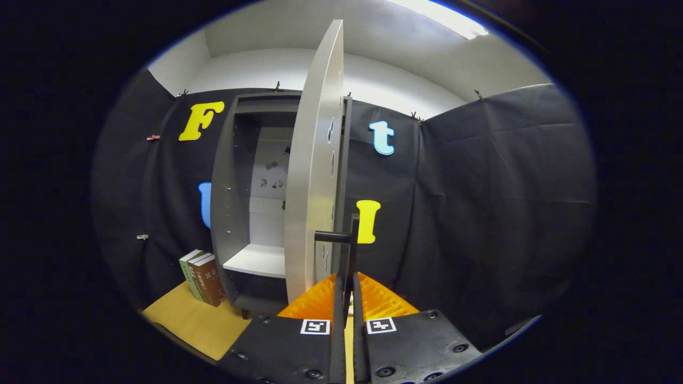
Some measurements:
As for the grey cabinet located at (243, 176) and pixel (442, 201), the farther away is pixel (442, 201).
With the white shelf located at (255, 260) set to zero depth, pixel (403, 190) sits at 73cm.
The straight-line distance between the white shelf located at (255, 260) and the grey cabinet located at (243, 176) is 35cm.
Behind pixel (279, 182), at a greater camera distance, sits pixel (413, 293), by 42cm.
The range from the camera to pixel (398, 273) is 131cm.
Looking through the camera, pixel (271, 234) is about 68cm away.
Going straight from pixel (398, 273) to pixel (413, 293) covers 24cm.
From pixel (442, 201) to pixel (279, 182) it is 95cm.
